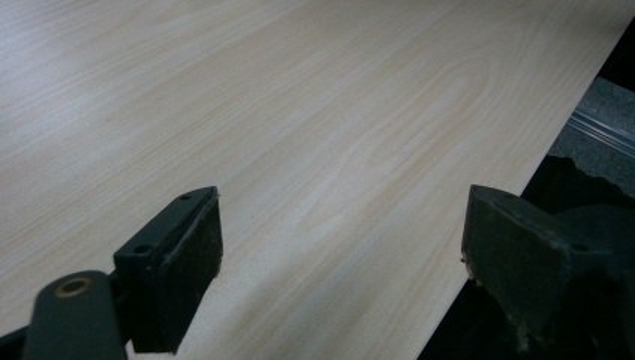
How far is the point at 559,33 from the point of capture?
0.862 ft

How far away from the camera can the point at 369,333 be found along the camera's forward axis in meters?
0.124

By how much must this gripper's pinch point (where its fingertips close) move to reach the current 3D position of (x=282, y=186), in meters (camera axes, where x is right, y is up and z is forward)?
(-0.027, 0.003, 0.045)

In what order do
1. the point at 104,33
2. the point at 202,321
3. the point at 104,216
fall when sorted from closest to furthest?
1. the point at 202,321
2. the point at 104,216
3. the point at 104,33

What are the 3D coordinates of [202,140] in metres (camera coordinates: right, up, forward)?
(-0.059, 0.020, 0.170)

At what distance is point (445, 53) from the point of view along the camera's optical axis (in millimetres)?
233

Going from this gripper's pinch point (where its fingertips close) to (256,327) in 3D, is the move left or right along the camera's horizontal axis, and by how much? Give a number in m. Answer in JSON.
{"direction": "left", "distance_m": 0.033}

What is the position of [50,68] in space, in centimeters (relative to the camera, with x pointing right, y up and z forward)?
(-15.6, 6.5, 18.9)

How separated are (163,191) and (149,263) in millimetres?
97

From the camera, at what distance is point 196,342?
0.385 ft

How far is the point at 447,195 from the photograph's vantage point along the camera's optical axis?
0.536 ft

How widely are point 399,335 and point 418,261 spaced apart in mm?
32

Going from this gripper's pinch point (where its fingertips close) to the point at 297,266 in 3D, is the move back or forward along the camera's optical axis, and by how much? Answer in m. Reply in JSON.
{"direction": "forward", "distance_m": 0.024}

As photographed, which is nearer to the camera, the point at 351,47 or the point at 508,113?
the point at 508,113

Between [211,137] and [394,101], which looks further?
[394,101]

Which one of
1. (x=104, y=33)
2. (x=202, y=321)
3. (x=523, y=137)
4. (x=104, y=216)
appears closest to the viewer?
(x=202, y=321)

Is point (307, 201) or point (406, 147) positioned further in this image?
point (406, 147)

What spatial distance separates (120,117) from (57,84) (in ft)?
0.156

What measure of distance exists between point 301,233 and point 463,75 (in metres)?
0.161

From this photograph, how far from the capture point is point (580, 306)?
0.200ft

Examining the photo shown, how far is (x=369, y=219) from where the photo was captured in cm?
15.2

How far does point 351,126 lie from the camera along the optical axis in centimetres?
18.4

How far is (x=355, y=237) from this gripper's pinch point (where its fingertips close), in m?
0.040

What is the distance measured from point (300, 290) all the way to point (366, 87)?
0.131 metres

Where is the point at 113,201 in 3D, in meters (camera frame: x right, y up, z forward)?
(-0.092, -0.010, 0.146)

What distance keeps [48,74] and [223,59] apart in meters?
0.100

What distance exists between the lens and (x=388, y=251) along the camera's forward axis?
0.144 m
